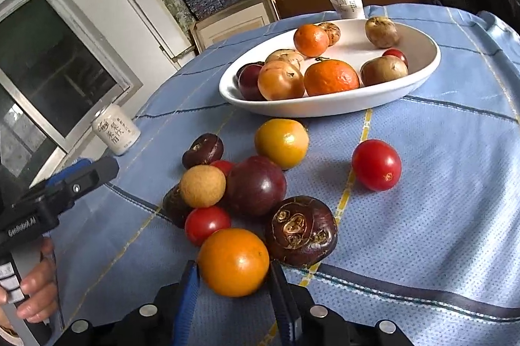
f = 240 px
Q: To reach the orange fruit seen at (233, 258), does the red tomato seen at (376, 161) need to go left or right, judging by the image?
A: Left.
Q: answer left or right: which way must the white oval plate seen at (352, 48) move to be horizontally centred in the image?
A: Left.
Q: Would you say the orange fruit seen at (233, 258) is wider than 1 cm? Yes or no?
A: Yes.
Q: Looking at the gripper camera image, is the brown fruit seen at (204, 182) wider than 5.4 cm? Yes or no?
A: No.
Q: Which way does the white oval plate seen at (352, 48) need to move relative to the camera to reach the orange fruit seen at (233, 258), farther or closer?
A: Closer.
